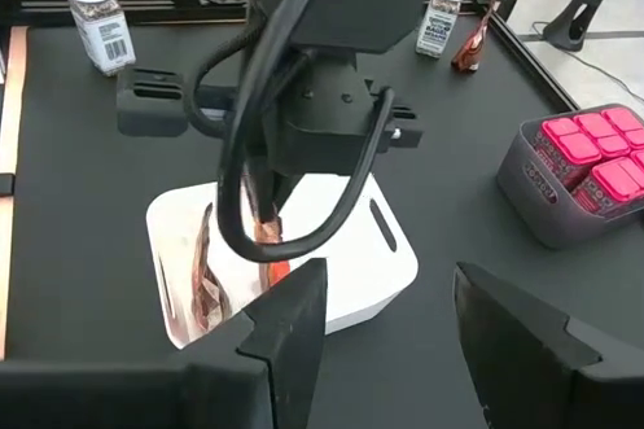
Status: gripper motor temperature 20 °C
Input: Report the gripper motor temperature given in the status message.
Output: 20 °C
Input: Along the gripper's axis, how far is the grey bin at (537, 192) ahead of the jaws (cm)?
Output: 35 cm.
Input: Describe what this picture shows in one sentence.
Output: A robot arm reaches into a white bin holding shiny brown packets on a dark table, with a grey bin of pink-lidded containers to the right and two seasoning-style jars at the back.
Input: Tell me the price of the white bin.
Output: Can't tell from the photo.
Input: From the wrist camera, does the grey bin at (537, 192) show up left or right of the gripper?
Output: Right.
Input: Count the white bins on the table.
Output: There is one white bin.
